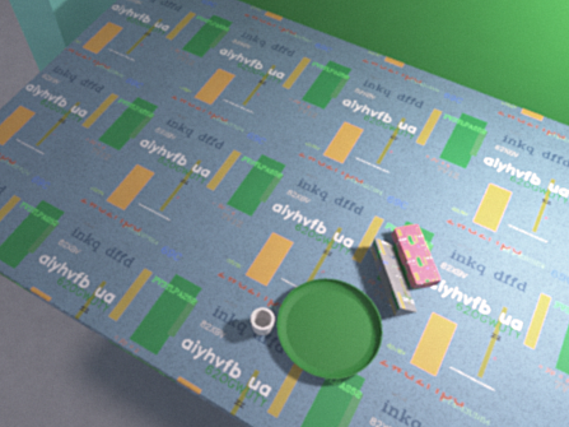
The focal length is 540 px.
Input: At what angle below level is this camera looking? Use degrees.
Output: 58
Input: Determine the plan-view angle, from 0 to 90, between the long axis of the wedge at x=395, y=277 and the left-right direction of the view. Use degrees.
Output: 77
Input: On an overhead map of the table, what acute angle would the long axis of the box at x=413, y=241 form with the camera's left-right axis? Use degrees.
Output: 76
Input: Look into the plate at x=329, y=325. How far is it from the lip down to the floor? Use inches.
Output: 0.6
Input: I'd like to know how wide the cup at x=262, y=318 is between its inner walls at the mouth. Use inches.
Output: 1.4
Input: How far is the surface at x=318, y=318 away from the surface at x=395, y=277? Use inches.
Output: 7.1
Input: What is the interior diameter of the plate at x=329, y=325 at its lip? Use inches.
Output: 8.0
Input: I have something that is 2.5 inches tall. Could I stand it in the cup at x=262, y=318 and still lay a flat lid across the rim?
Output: No
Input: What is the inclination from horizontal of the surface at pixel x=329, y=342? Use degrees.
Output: 0
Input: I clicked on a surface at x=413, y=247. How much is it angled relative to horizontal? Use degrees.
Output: 0
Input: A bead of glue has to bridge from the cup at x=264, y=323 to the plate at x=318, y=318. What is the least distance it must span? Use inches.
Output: 0.3
